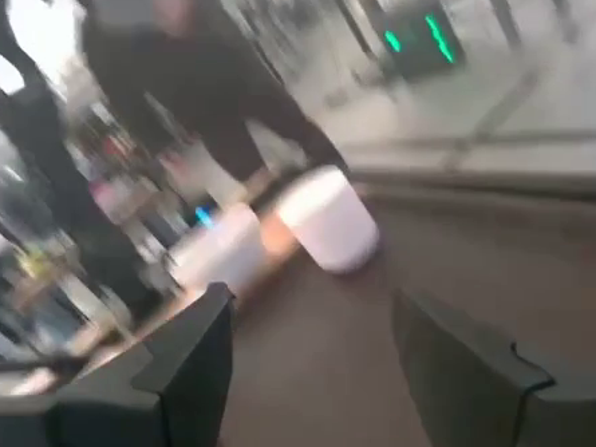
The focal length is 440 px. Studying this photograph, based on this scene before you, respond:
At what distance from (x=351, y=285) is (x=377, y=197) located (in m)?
0.156

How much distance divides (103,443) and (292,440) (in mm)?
333

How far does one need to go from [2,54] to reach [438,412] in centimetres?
66.7

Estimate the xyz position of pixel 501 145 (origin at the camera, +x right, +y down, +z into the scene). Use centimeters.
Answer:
(98.9, -38.2, 213.6)

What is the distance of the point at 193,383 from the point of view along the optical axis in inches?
2.54

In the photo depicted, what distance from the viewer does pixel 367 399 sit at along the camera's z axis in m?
0.328

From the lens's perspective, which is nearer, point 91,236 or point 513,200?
point 513,200

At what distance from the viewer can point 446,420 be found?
7.8 centimetres

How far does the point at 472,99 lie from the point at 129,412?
299.4 centimetres

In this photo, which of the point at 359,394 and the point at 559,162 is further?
the point at 559,162

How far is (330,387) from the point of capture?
35.8 cm

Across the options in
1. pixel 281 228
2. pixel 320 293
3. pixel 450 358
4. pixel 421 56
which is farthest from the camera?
pixel 421 56

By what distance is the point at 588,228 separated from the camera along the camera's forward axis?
0.333 metres

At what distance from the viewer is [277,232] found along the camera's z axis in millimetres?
653

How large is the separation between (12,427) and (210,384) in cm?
4.4

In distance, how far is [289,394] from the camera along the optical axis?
0.376 m

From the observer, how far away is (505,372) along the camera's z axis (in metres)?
0.062

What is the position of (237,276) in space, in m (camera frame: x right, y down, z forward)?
(-0.086, 0.075, 0.607)

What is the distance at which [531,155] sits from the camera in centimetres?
193.1

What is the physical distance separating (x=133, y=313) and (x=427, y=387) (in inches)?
29.15

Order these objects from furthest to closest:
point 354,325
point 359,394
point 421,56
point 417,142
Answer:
point 421,56 → point 417,142 → point 354,325 → point 359,394

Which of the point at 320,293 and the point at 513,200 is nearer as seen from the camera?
the point at 513,200

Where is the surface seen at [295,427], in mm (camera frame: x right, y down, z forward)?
(-2, 165, 345)
